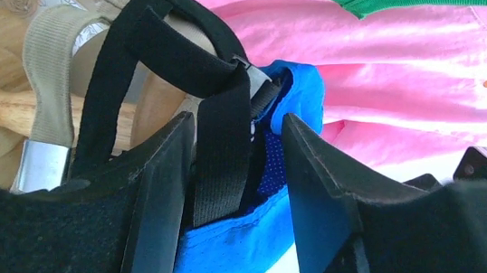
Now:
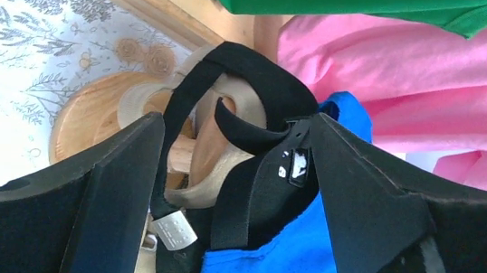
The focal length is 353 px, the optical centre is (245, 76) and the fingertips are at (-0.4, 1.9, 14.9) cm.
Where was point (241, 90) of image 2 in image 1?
[194, 35]
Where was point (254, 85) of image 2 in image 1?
[208, 31]
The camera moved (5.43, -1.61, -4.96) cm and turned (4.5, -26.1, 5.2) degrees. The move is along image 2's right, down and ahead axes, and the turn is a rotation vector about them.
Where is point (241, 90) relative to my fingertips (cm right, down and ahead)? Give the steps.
Match in image 1: (194, 35)
Lens distortion: small
Corrected for the turn = (194, 35) rotated by (-4.5, 26.1, -5.2) degrees = (356, 60)
Parallax in x = 356 - 241 = 115 px
Pixels from centre = 356 - 245 = 111 px
Depth = (focal length * move right - pixels from centre * move ahead) / parallax = (353 * 5.43 - 111 * (-4.96)) / 115 = (1916.79 - (-550.56)) / 115 = 2467.35 / 115 = 21.5 cm
Right of the camera = (x - centre x) * depth / focal length = (241 - 245) * 21.5 / 353 = -0.2 cm
Down from the camera = (y - centre y) * depth / focal length = (90 - 76) * 21.5 / 353 = 0.9 cm
Offset = (right, down, depth) - fingertips = (-0.2, 0.9, 21.5) - (-0.4, 1.9, 14.9) = (0.2, -1.0, 6.6) cm
Between the fingers? no
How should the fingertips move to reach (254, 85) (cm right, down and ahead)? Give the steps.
Match in image 1: (208, 31)
Lens distortion: small
Corrected for the turn = (208, 31) rotated by (-4.5, 26.1, -5.2) degrees = (371, 54)
Parallax in x = 371 - 254 = 117 px
Pixels from centre = 371 - 245 = 126 px
Depth = (focal length * move right - pixels from centre * move ahead) / parallax = (353 * 5.43 - 126 * (-4.96)) / 117 = (1916.79 - (-624.96)) / 117 = 2541.75 / 117 = 21.7 cm
Right of the camera = (x - centre x) * depth / focal length = (254 - 245) * 21.7 / 353 = 0.6 cm
Down from the camera = (y - centre y) * depth / focal length = (85 - 76) * 21.7 / 353 = 0.6 cm
Offset = (right, down, depth) - fingertips = (0.6, 0.6, 21.7) - (-0.4, 1.9, 14.9) = (1.0, -1.3, 6.8) cm
Between the fingers? no
